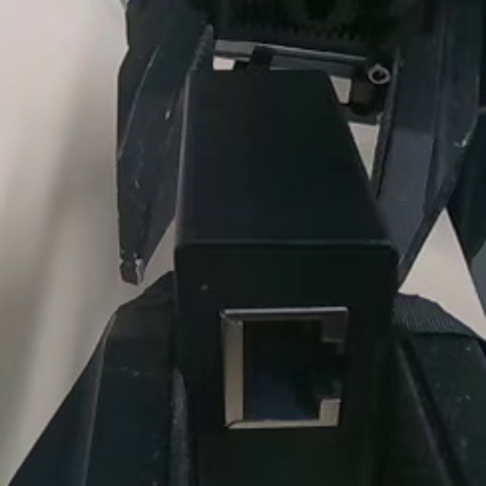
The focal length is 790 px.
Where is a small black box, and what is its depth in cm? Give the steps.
Position in the image: (285, 253)
Edge pixels: (180, 355), (385, 355)
Size in pixels = 385 - 180 = 205 px
Real size: about 1.9 cm
Depth = focal length * real size / size in pixels = 790 * 1.9 / 205 = 7.3 cm
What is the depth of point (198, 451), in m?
0.077
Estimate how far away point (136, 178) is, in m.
0.134
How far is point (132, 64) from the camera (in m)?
0.152
